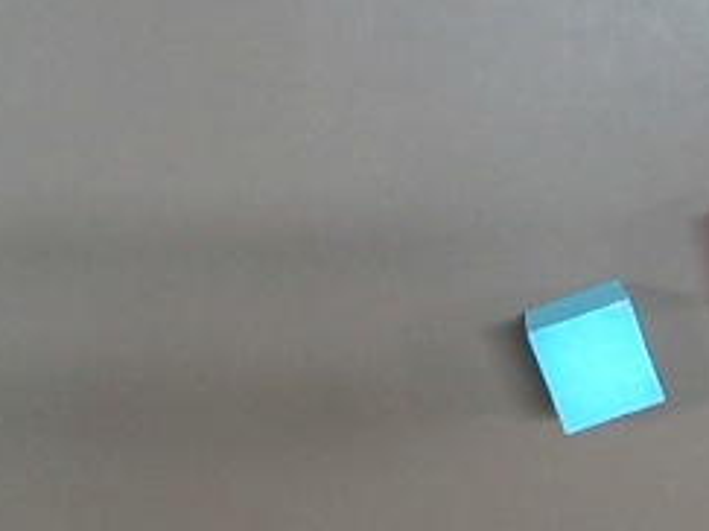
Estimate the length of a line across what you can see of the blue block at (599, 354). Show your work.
Real size ~ 5.7 cm
Edge pixels: (544, 374), (643, 340)
Size in pixels = sqrt((643 - 544)**2 + (374 - 340)**2) = 105 px
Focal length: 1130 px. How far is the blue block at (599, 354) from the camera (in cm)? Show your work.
Distance from the camera = focal length * real size / size in pixels = 1130 * 5.7 / 105 = 61.3 cm
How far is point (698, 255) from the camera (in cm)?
66.0
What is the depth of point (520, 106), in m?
0.65
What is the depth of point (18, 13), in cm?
63.8
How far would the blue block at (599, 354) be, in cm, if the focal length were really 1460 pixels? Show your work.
Distance from the camera = focal length * real size / size in pixels = 1460 * 5.7 / 105 = 79.3 cm
